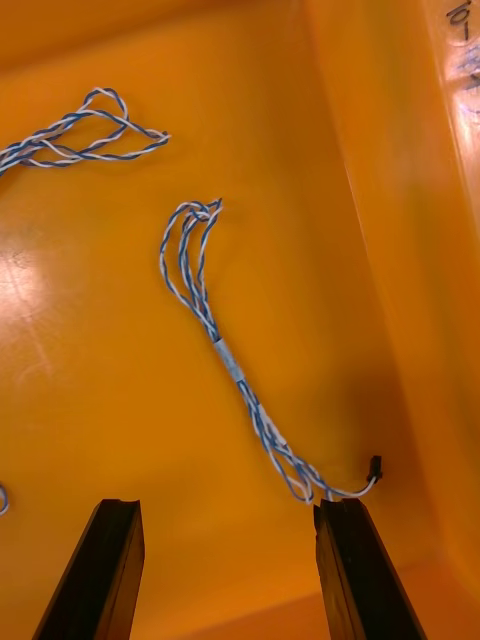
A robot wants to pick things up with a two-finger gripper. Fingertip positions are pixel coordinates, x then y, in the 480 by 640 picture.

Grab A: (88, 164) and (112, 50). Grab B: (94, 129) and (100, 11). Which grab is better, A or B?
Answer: A

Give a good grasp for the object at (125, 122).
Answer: [[103, 154], [114, 62]]

